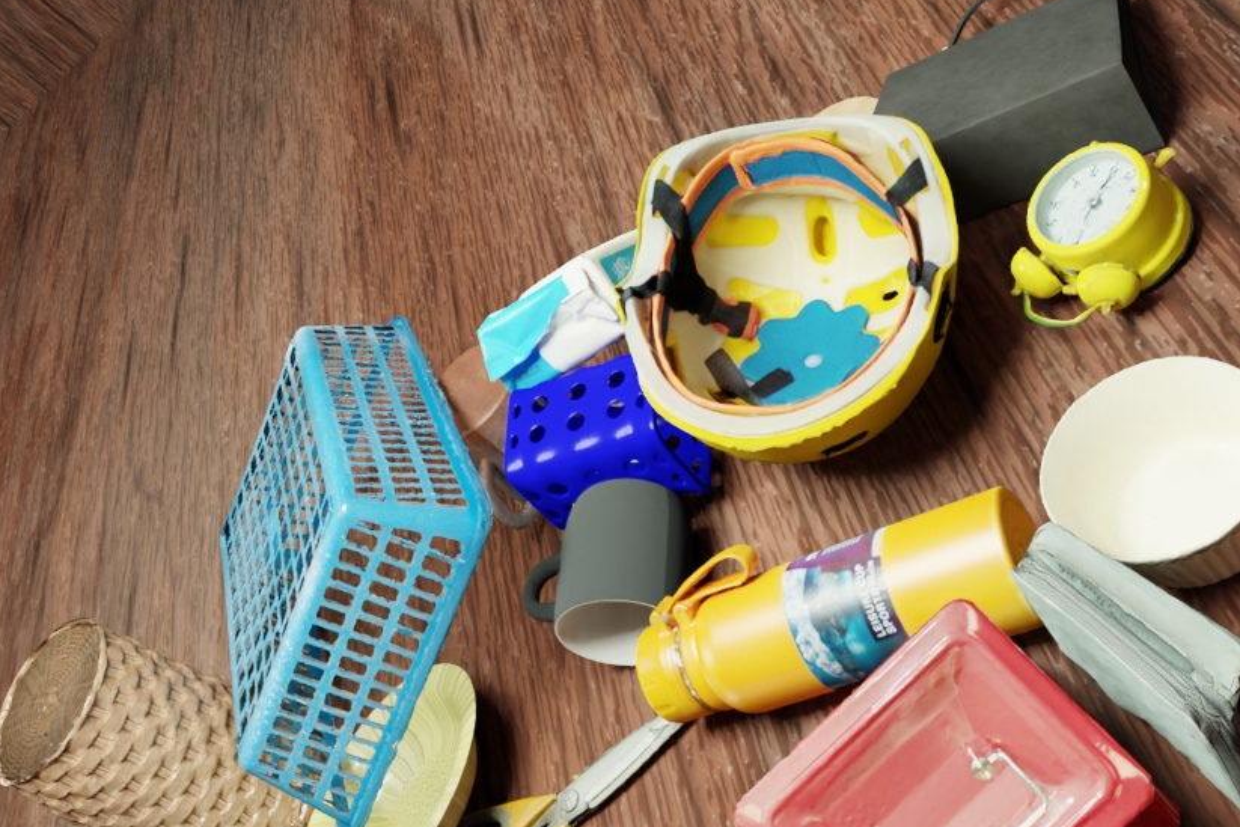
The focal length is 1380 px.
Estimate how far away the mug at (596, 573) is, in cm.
89.5
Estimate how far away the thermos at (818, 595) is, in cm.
77.1
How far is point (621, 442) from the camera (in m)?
0.884
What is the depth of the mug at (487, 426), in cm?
102.2
